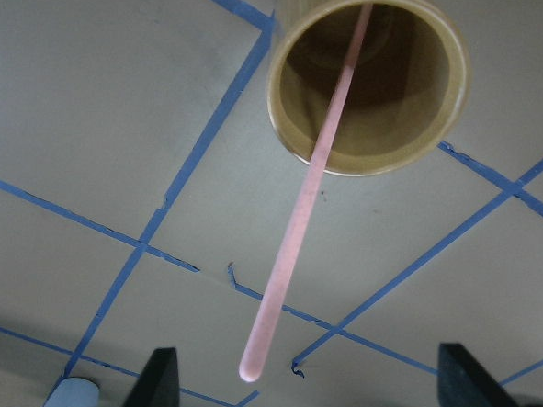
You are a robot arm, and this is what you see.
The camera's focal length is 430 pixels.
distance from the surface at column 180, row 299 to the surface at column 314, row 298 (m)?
About 0.147 m.
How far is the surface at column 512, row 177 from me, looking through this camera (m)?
About 0.350 m.
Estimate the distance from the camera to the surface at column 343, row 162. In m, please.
About 0.201 m.
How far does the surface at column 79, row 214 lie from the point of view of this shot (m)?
About 0.398 m.
